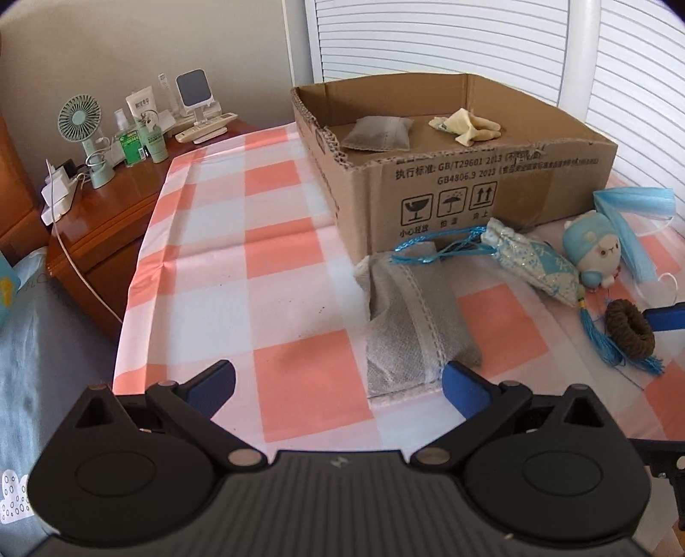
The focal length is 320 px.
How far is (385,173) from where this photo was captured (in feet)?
0.502

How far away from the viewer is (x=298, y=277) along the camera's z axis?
212 mm

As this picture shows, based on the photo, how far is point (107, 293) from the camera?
1.526ft

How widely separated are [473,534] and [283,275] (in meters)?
0.193

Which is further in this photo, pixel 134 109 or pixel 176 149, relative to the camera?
pixel 176 149

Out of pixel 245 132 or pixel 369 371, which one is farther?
pixel 245 132

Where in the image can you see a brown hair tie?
(629,330)

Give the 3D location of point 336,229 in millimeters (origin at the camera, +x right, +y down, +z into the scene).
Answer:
(-1, -45, 241)

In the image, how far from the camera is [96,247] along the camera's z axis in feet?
1.335

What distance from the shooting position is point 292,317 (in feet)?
0.629

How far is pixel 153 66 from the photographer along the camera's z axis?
1.877 feet

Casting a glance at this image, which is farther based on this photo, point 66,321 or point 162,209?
point 66,321

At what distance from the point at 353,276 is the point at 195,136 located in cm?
55.0

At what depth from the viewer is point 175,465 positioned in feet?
0.170

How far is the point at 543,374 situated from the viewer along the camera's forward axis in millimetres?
147

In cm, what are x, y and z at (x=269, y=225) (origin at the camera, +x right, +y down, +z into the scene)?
(-5.6, -5.1, 25.2)

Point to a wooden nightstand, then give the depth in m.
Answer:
(106, 214), 0.424 m

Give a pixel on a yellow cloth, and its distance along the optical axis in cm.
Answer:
[464, 125], 27.1 cm

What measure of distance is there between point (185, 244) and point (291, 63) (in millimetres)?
864

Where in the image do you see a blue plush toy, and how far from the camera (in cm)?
[592, 248], 16.3 cm

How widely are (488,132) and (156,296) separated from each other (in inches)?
14.07

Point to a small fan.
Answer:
[81, 124]

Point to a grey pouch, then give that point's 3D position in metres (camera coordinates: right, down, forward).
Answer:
[379, 133], at (0.041, -0.155, 0.292)
